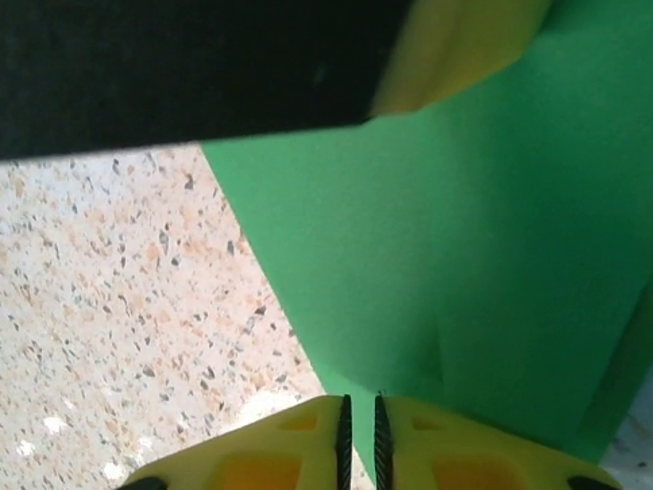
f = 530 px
Query: whats closer to the camera the spot at pixel (285,381) or the spot at pixel (325,470)
Result: spot at pixel (325,470)
Query: How far are the spot at pixel (149,128) and the spot at pixel (636,351) from each other? (in metres)
Result: 0.075
Query: From this vantage point, how far off is the spot at pixel (320,339)? (in metres)
Result: 0.111
Query: Which would the camera see as farther away: the spot at pixel (149,128) or the spot at pixel (85,451)?
Result: spot at pixel (85,451)
Query: How far back from the lens is the spot at pixel (636,351)? (in metres)
Result: 0.078
Query: What distance is there between the spot at pixel (320,339) and the spot at pixel (285,381)? (in metres)
Result: 0.017
